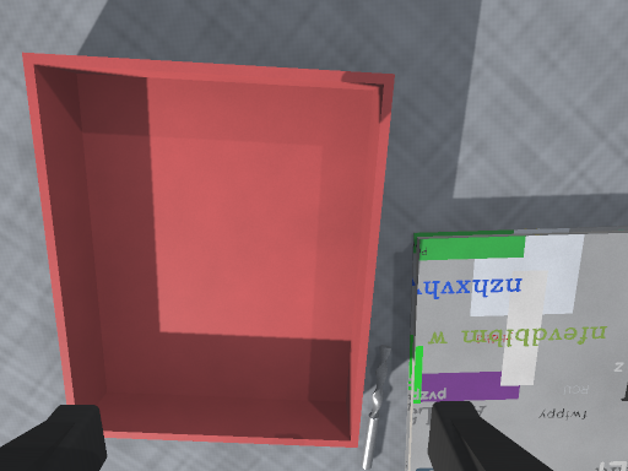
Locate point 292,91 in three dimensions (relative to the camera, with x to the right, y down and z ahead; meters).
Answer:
(-0.009, -0.060, 0.169)

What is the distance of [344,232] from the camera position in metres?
0.186

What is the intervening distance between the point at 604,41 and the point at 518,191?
0.069 metres

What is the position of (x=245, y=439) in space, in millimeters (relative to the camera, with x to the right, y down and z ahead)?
(-31, 93, 183)

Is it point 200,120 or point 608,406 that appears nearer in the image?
point 200,120

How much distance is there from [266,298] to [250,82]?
9.7 centimetres

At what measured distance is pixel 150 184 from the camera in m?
0.179

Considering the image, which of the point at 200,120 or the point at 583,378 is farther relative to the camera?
the point at 583,378

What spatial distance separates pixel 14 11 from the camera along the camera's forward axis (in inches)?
6.44

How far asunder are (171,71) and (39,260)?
0.117m

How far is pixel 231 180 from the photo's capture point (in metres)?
0.179

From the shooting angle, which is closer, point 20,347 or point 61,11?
point 61,11

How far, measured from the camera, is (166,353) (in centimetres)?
20.2

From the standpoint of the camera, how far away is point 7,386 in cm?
21.0

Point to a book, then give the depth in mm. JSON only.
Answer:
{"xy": [524, 340], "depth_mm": 191}

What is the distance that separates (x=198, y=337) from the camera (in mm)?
199

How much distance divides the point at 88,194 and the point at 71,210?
1.4 centimetres

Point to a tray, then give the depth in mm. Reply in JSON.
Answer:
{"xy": [211, 243], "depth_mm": 187}

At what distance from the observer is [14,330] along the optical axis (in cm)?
20.1
